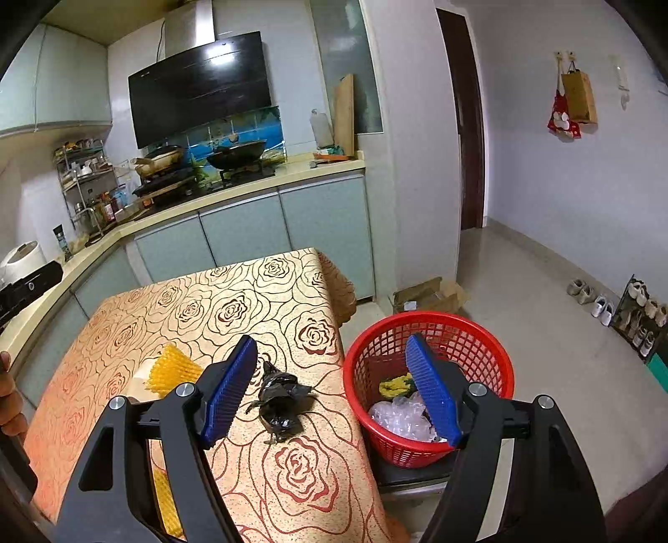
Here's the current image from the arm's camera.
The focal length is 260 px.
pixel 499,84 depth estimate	49.8 in.
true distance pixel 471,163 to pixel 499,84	30.7 in.
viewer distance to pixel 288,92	49.2 in.
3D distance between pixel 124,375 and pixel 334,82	58.3 in.
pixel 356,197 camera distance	43.8 in.
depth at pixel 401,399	12.6 in.
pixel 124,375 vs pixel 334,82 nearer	Pixel 124,375.
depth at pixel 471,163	70.4 in.
